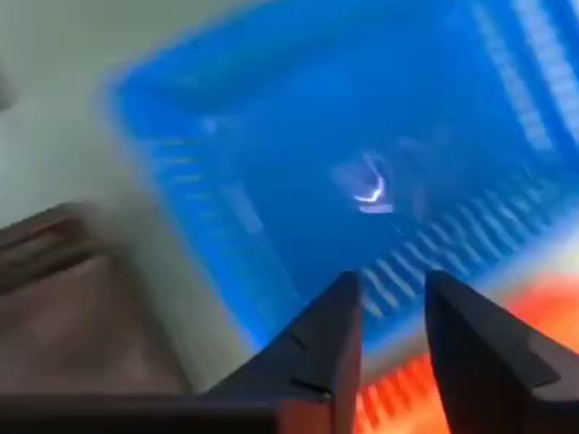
What up/down adjustment of the end effector, in its own frame, centers it on the blue basket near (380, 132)?
Up 0.6 inches
find the forward offset of the blue basket from the fingertips along the gripper's axis
4.5 inches
